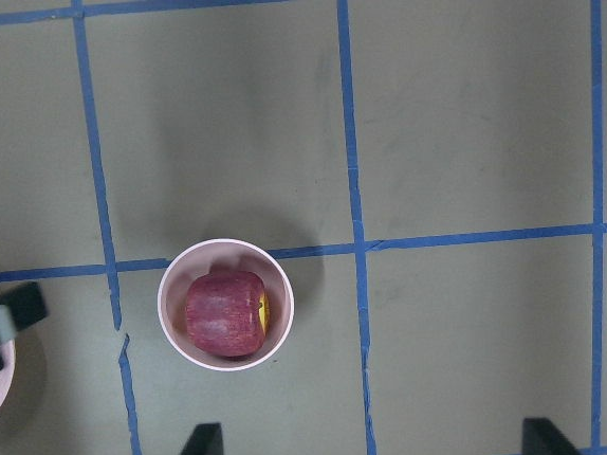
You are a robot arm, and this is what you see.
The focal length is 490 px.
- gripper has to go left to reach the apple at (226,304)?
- Yes.
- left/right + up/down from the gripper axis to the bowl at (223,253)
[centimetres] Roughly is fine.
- The gripper should go 12 cm to the left and 3 cm up.
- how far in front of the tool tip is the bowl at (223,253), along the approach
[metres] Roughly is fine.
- Approx. 0.30 m.
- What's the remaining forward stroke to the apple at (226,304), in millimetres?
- About 257 mm along the axis.
